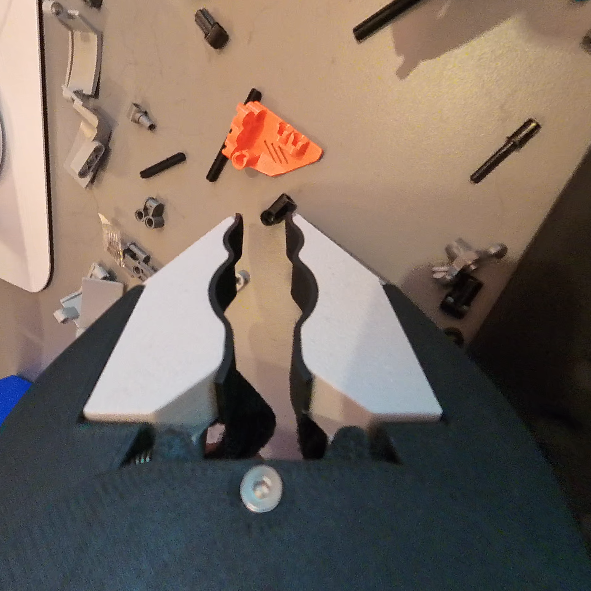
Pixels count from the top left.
The distance between the camera and point (414, 291) comes out to 14.1 cm.
Along the optical axis, point (32, 53) is offset behind point (139, 334) by 9.9 cm.
Looking through the camera, point (125, 171) is about 18.0 cm away.
